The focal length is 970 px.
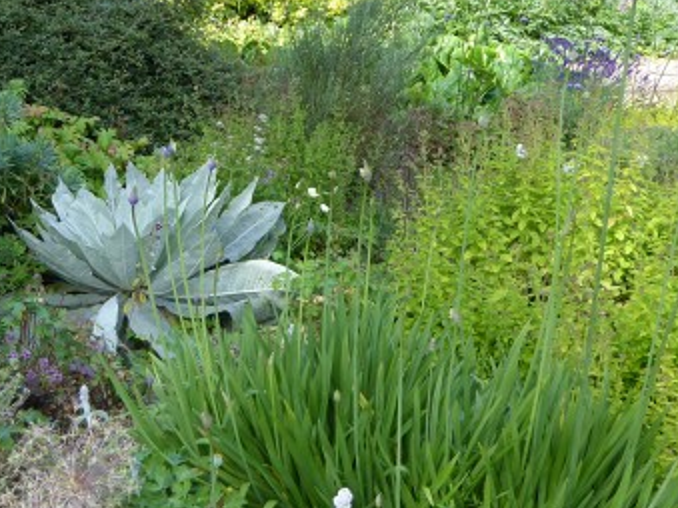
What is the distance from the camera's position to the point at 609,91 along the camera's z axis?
14.7 ft

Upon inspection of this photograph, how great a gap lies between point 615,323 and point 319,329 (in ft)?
3.07

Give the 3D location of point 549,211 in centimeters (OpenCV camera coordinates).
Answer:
(73, -15, 349)

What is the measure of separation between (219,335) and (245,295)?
118 cm

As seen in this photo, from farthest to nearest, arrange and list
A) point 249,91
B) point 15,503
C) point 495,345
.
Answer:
point 249,91 > point 495,345 > point 15,503

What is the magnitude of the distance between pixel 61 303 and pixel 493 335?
1.60 metres

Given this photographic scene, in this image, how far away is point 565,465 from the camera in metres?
1.95

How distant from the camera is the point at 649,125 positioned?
184 inches

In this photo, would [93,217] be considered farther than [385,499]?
Yes

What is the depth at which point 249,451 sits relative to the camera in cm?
207

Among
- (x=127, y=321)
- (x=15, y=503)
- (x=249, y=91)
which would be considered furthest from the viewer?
(x=249, y=91)

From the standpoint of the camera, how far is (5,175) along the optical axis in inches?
154

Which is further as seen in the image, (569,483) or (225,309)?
(225,309)

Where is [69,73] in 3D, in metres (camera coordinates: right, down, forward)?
(-1.69, -1.13, 5.91)

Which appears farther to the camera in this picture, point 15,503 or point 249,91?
point 249,91

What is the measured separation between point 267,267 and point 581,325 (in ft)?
3.86

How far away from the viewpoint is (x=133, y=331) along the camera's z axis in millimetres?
3244

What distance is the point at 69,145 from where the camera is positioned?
4.63 meters

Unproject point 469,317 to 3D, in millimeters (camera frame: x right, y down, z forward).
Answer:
(369, 179, 2856)

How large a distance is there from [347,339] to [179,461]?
17.5 inches

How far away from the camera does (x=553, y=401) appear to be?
1982 millimetres

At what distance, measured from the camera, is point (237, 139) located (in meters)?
4.77

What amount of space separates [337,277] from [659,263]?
3.47 feet
